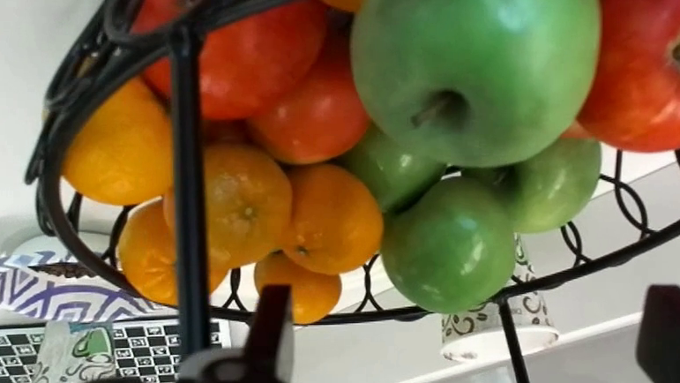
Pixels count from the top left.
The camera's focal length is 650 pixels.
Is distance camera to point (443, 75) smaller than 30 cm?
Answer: Yes
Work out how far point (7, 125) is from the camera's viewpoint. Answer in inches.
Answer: Approx. 14.5 in
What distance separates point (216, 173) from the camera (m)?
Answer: Approx. 0.264 m
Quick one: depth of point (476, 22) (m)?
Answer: Approx. 0.165 m
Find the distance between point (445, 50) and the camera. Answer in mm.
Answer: Approx. 169 mm
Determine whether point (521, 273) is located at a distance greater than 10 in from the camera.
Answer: Yes
